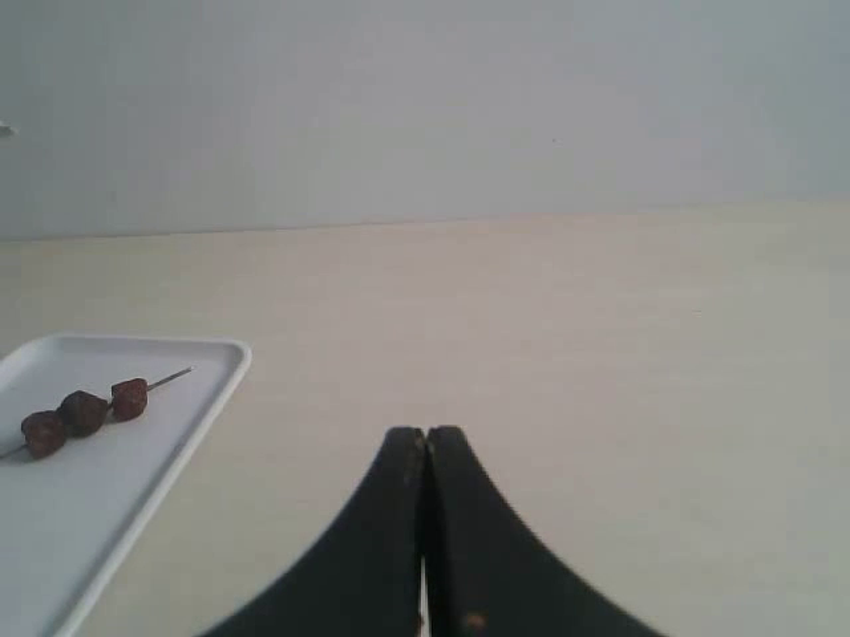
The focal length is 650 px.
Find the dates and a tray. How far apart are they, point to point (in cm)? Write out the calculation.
Dates: pixel (81, 413), depth ≈ 40.9 cm
Tray: pixel (201, 413), depth ≈ 43.7 cm
Difference in the image plane ≈ 6.4 cm
Depth difference = 43.7 − 40.9 = 2.8 cm
Straight-line distance = √(difference in the image plane² + depth difference²) = √(6.4² + 2.8²) = 7.0 cm
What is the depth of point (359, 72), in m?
0.593
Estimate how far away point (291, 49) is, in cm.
58.7
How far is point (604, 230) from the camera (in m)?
0.625
